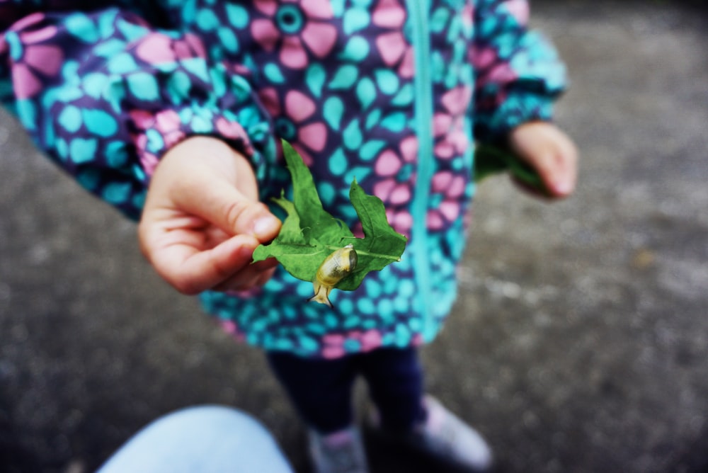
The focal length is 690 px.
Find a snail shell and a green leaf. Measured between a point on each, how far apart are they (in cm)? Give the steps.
Snail shell: at (333, 272), depth ≈ 28.1 cm
Green leaf: at (328, 230), depth ≈ 30.8 cm
Gap in the image plane ≈ 1.8 cm
Depth gap = 30.8 − 28.1 = 2.7 cm
Distance = √(gap in the image plane² + depth gap²) = √(1.8² + 2.7²) = 3.2 cm
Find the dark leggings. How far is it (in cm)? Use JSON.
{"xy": [338, 382], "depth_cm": 61.6}
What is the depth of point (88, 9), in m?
0.440
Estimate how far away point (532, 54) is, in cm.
56.4
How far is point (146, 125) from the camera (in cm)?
40.4
